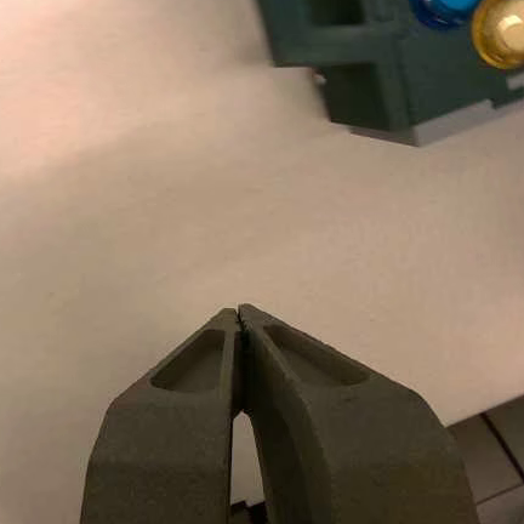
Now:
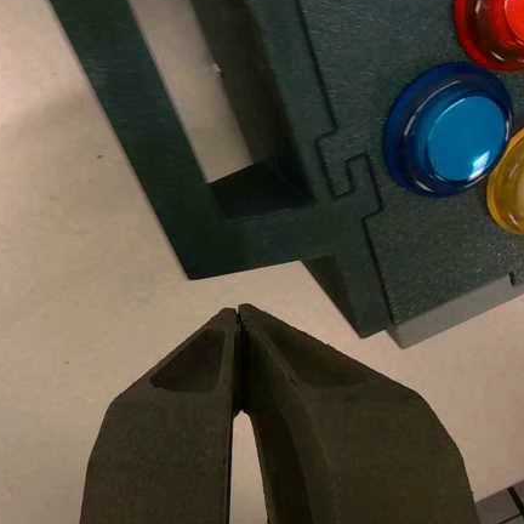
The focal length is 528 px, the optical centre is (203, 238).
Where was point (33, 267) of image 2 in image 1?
[141, 131]
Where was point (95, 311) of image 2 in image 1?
[181, 174]
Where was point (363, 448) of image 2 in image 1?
on the gripper
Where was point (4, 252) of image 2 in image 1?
[122, 116]
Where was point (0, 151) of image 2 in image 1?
[133, 37]
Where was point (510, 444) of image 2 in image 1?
[504, 355]
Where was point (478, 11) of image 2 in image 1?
out of view
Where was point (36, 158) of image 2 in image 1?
[157, 46]
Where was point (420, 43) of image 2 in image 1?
out of view
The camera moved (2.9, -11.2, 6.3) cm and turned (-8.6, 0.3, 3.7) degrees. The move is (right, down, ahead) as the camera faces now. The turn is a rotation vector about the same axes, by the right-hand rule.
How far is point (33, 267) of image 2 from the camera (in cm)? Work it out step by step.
Match in image 1: (141, 131)
Lens distortion: small
With the camera's turn undone = (141, 131) rotated by (8.6, -0.3, -3.7) degrees = (126, 50)
Parallax in y = 50 − 267 = -217 px
Pixels from centre = 50 − 238 = -188 px
Depth = (focal length × move down − pixels from centre × move ahead) / parallax = (528 × (-11.2) − (-188) × 6.3) / (-217) = (-5913.6 − (-1184.4)) / (-217) = -4729.2 / (-217) = 21.8 cm
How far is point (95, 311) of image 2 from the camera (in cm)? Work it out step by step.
Match in image 1: (181, 174)
Lens distortion: small
With the camera's turn undone = (181, 174) rotated by (8.6, -0.3, -3.7) degrees = (171, 93)
Parallax in y = 93 − 311 = -218 px
Pixels from centre = 93 − 238 = -145 px
Depth = (focal length × move down − pixels from centre × move ahead) / parallax = (528 × (-11.2) − (-145) × 6.3) / (-218) = (-5913.6 − (-913.5)) / (-218) = -5000.1 / (-218) = 22.9 cm
